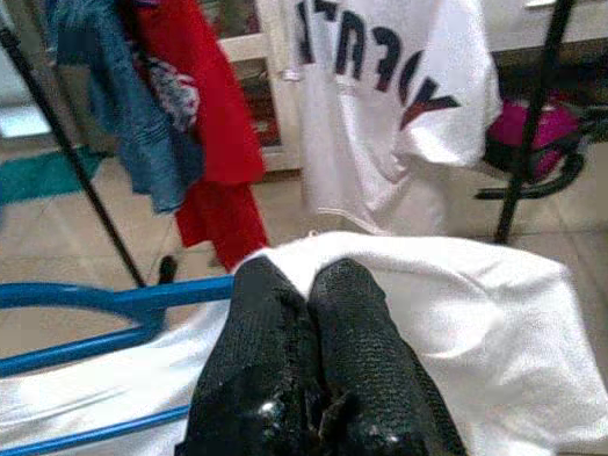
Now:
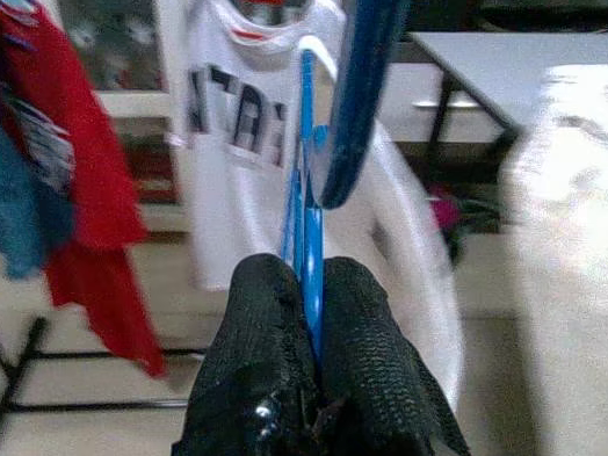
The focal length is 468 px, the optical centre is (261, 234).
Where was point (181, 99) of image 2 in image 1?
[288, 33]
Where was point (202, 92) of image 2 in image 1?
[308, 23]
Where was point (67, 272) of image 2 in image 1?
[194, 210]
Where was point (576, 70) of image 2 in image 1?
out of view
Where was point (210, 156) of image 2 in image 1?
[317, 86]
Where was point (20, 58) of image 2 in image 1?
[146, 16]
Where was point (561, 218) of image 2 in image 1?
out of view
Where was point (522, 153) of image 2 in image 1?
out of view
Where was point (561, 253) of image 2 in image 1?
out of view
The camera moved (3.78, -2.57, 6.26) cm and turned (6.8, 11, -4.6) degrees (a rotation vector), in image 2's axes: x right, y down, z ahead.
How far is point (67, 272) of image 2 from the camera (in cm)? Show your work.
Same point in image 1: (194, 210)
Lens distortion: small
Corrected for the turn = (194, 210) rotated by (-6.8, -11, 4.6) degrees = (98, 257)
Parallax in x = 98 - 67 = 31 px
Pixels from centre = 98 - 261 = -163 px
Depth = (focal length · move right - pixels from centre · move ahead) / parallax = (468 · 3.78 - (-163) · 6.26) / 31 = (1769.04 - (-1020.38)) / 31 = 2789.42 / 31 = 90.0 cm
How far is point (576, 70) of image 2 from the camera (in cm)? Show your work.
Same point in image 1: out of view, so can't triangulate
Estimated depth ≈ 39.6 cm
